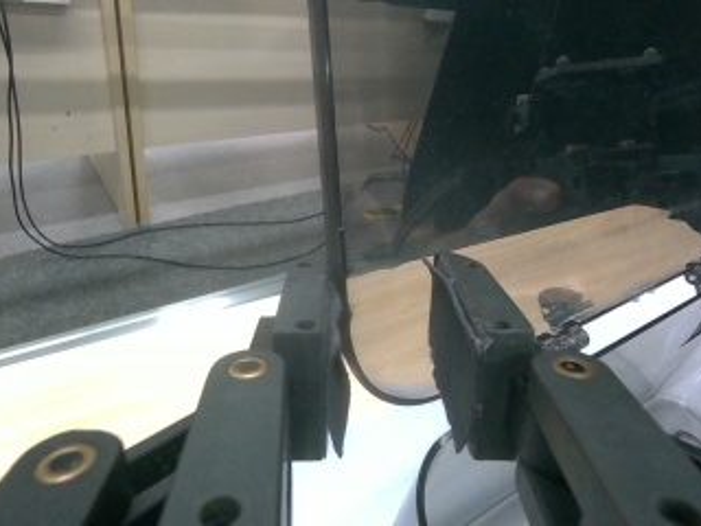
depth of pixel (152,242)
131.9 cm
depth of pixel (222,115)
130.0 cm
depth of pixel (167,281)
121.9 cm
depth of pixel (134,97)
113.6 cm
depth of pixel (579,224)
19.2 cm
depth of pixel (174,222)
141.0 cm
